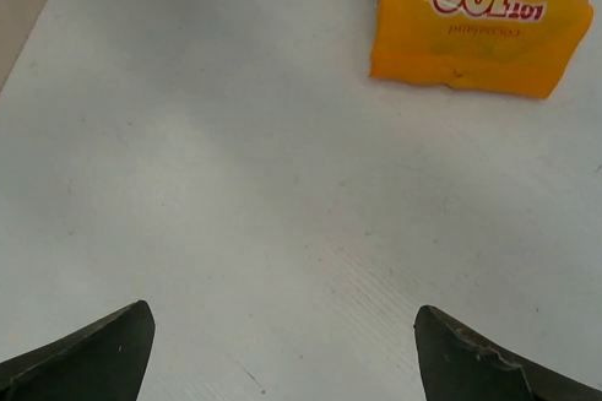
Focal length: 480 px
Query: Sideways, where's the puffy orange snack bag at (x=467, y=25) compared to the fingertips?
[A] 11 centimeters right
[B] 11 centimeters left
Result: [A] 11 centimeters right
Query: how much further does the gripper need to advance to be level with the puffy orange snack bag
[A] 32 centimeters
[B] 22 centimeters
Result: [B] 22 centimeters
